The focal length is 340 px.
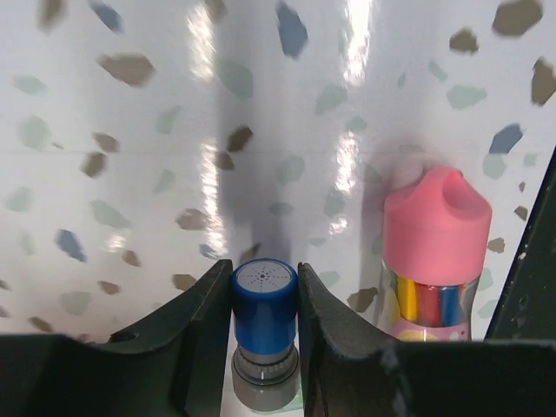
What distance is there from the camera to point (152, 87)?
0.14 meters

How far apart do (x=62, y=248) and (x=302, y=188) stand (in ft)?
0.41

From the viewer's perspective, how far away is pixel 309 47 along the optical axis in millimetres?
134

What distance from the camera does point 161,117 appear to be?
14.4 cm

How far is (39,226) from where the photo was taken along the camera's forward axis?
0.541 feet

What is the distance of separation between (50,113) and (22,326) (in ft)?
0.43

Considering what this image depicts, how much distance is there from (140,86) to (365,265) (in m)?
0.14

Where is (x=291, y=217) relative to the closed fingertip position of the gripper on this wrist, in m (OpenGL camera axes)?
(0.012, 0.021, -0.019)

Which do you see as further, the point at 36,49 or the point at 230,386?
the point at 230,386

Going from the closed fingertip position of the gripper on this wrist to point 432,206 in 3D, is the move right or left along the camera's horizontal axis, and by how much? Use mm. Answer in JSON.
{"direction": "right", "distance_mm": 64}

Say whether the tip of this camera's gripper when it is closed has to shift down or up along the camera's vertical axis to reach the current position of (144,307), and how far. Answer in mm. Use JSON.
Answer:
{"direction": "down", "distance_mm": 29}

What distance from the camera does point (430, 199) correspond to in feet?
0.42

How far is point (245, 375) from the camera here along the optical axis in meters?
0.14

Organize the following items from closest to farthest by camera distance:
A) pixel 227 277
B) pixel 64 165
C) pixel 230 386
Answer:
pixel 227 277 → pixel 64 165 → pixel 230 386

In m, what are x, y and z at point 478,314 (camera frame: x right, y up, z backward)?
(0.116, -0.061, -0.200)

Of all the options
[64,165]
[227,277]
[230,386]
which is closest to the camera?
[227,277]

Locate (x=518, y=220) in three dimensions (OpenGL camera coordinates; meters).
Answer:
(0.120, -0.005, -0.172)

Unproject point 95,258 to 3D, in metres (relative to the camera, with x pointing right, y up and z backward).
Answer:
(-0.098, -0.024, -0.174)

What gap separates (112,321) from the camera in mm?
193

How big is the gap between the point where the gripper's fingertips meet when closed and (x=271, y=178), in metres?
0.04

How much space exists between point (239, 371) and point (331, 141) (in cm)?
10.9

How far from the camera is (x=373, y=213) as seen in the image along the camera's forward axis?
167 mm

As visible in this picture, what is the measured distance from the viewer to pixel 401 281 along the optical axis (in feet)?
0.49

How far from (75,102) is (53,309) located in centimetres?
11.9

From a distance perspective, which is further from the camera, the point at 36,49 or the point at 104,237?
the point at 104,237

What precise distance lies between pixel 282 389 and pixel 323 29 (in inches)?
5.88

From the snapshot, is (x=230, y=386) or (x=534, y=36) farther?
(x=230, y=386)
